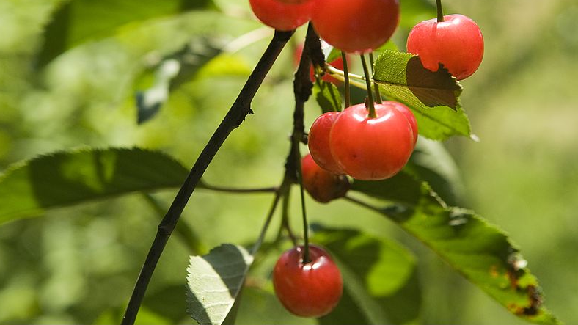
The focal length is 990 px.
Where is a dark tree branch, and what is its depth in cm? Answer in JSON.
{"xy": [200, 167], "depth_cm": 21.8}
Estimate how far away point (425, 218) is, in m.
0.299
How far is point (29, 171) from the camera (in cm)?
30.0
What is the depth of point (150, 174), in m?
0.305
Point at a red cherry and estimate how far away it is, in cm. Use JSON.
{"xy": [356, 12], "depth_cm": 19.9}
